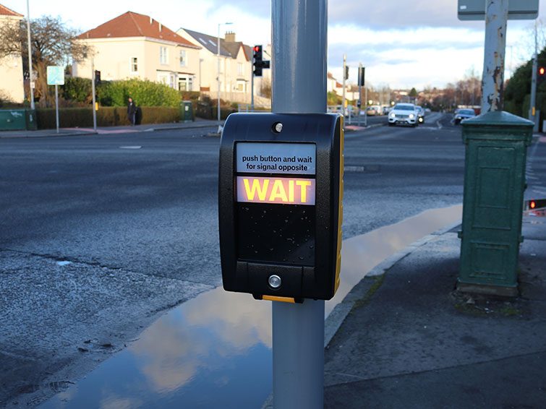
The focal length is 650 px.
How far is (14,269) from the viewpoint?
20.6 ft

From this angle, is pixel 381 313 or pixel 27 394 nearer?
pixel 27 394

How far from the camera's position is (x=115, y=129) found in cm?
3678

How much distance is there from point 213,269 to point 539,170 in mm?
11364

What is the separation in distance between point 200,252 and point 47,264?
1599 mm

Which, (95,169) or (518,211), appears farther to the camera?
(95,169)

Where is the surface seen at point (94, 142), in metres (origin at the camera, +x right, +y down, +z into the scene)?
(-6.92, -2.40, 25.06)

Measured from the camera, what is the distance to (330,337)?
14.5ft

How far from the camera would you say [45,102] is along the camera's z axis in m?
41.2

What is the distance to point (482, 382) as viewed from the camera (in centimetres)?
370

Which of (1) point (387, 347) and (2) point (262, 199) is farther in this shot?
(1) point (387, 347)

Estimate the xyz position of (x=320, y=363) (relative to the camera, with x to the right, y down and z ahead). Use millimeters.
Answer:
(166, 551, 2246)

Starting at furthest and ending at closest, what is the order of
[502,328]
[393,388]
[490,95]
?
1. [490,95]
2. [502,328]
3. [393,388]

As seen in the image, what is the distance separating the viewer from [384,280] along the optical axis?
19.0 feet

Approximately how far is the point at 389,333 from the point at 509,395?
1092 mm

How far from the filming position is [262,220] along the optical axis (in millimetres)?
2088

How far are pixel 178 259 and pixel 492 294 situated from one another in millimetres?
3219

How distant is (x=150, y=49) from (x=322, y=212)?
2494 inches

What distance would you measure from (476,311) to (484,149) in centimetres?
123

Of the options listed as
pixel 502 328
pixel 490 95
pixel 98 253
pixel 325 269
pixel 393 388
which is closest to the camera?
pixel 325 269

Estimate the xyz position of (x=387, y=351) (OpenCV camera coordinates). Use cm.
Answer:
(74, 95, 417)

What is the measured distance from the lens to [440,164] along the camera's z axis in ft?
55.4

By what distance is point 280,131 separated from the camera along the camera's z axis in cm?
202
